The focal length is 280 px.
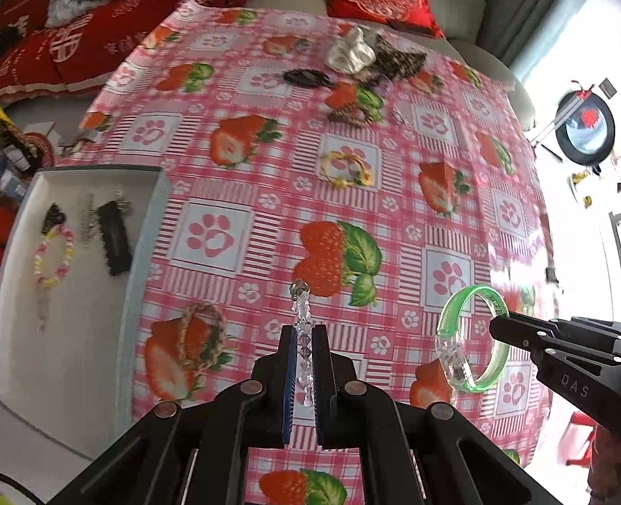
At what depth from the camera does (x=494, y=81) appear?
0.47 metres

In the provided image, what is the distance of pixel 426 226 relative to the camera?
11.58 inches

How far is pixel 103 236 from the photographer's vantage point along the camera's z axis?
0.743 ft

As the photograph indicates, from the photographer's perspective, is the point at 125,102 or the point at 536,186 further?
the point at 536,186

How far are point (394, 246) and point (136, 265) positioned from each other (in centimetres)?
24.9

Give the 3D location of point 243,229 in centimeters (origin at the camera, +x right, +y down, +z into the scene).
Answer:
(-6.4, -2.2, 26.0)

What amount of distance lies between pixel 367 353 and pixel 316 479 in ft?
0.44

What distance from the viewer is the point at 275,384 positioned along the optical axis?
0.250 feet

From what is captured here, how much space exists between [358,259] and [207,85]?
316mm

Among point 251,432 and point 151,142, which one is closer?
point 251,432

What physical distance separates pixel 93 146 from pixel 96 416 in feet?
1.09

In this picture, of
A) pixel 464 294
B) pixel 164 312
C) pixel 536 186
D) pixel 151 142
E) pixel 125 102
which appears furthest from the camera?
pixel 536 186

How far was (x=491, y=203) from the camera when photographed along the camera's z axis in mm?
326

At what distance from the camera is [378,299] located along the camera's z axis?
25.8cm

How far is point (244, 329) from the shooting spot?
0.23 metres

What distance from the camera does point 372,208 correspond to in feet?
0.95

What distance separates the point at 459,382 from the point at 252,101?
0.37 meters

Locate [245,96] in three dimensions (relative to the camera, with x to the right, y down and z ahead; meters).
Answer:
(-0.086, -0.209, 0.321)

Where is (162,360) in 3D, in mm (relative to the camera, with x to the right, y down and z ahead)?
(-133, 96, 210)

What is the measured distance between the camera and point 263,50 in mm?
367

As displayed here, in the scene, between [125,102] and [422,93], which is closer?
[125,102]

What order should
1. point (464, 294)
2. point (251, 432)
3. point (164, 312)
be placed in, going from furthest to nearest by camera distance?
point (164, 312) > point (464, 294) > point (251, 432)

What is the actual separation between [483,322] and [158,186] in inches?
14.58
